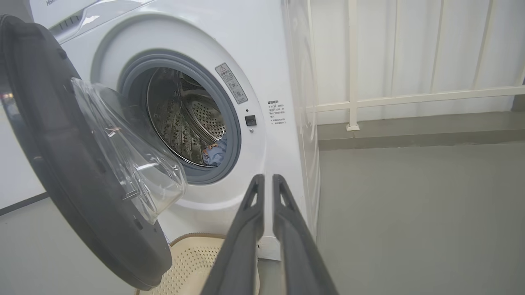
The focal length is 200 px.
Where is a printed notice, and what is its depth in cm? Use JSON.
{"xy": [223, 70], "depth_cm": 38.3}
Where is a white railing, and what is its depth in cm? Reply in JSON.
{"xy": [392, 100], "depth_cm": 112.0}
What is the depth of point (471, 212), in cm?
63.5
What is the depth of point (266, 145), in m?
0.42
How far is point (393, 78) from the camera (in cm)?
107.0
